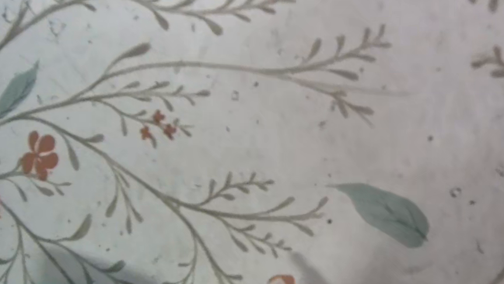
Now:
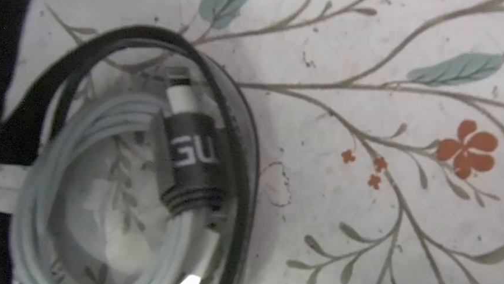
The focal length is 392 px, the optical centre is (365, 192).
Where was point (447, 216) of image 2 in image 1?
[45, 215]
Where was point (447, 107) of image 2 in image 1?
[16, 129]
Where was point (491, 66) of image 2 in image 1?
[30, 80]
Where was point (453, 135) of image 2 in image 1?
[27, 149]
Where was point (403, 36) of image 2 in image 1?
out of view
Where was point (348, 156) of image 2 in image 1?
out of view
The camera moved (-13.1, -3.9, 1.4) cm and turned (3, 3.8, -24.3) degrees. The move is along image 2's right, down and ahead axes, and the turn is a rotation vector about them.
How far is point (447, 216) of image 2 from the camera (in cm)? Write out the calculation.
In image 1: (45, 215)
Lens distortion: small
With the camera's turn undone = (45, 215) rotated by (-3, -3.8, 24.3) degrees = (17, 90)
Disparity in x = 17 − 447 = -430 px
Pixels from centre = 17 − 365 = -348 px
Depth = (focal length × move right − pixels from centre × move ahead) / disparity = (392 × (-13.1) − (-348) × 1.4) / (-430) = (-5135.2 − (-487.2)) / (-430) = -4648 / (-430) = 10.8 cm
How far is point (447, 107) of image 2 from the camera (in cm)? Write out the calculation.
In image 1: (16, 129)
Lens distortion: small, but non-square pixels can throw off triangulation
Estimated depth ≈ 11.1 cm
